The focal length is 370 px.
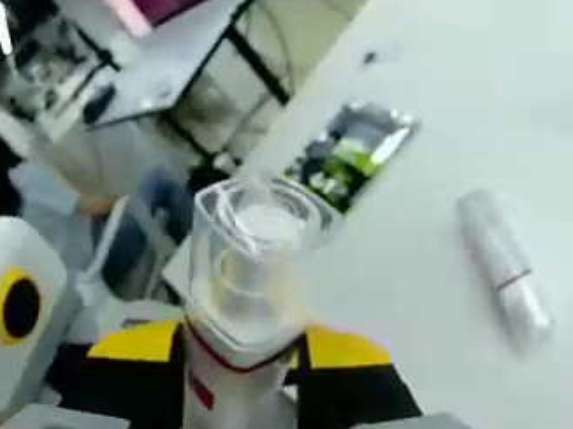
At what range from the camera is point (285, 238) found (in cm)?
8.1

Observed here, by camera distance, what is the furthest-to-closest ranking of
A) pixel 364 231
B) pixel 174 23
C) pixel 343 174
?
pixel 174 23 → pixel 343 174 → pixel 364 231

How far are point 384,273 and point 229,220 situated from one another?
241 mm

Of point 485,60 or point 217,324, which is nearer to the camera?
point 217,324

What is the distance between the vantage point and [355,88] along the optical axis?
1.488 ft

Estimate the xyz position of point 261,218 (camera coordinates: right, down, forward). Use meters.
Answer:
(-0.006, 0.001, 0.083)

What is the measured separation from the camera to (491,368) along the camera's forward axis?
0.207m

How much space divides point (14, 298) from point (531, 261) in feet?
0.969

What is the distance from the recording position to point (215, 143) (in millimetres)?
1952

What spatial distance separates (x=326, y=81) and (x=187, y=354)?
0.465m

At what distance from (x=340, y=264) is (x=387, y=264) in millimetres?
45

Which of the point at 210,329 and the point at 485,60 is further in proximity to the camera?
the point at 485,60

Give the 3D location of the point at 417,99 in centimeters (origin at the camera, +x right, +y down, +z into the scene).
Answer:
(14.8, -12.2, 38.1)

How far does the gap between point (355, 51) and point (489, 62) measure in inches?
8.44

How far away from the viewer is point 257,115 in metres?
1.913

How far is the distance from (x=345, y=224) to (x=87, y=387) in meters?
0.301

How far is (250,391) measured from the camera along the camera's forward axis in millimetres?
103

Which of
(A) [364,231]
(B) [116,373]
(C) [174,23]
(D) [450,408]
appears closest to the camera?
(B) [116,373]

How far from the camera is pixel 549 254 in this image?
0.222 m

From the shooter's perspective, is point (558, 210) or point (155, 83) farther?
point (155, 83)

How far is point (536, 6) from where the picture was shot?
1.100 ft

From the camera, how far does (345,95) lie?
457 millimetres

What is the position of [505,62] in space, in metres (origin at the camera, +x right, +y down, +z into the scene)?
(0.244, -0.152, 0.331)
